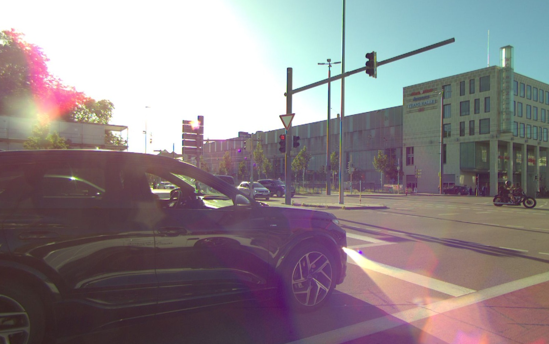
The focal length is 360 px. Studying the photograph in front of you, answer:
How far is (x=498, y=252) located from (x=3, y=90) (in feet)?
187

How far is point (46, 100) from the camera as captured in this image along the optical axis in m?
48.3

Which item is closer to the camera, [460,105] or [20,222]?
[20,222]

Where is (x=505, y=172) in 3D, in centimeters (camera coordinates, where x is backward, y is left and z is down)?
(-6334, -4058, 14)

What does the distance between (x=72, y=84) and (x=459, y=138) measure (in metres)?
69.6

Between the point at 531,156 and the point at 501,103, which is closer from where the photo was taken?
the point at 501,103

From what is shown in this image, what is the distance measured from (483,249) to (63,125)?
47412mm

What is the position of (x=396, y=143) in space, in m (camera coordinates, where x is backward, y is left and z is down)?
(-75.57, -25.66, -5.70)

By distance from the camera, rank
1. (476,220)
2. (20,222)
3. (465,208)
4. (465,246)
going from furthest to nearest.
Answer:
(465,208), (476,220), (465,246), (20,222)

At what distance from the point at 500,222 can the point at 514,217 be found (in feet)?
7.03

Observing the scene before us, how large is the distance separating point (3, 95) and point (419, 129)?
229 feet

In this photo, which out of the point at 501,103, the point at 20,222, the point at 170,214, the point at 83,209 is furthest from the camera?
the point at 501,103

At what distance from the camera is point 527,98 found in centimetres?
6754

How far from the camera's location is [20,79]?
48.9m

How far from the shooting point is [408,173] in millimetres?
72991

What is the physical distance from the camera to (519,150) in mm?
66089

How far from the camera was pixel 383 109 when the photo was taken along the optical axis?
78317 mm

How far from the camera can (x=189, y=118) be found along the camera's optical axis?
1288 inches

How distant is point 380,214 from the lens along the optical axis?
13.6 meters

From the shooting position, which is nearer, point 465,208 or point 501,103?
point 465,208

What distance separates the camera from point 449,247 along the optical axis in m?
7.57

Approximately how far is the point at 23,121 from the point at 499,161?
76.8m

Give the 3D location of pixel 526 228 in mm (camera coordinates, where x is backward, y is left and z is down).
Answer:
(-10938, -7654, 1632)
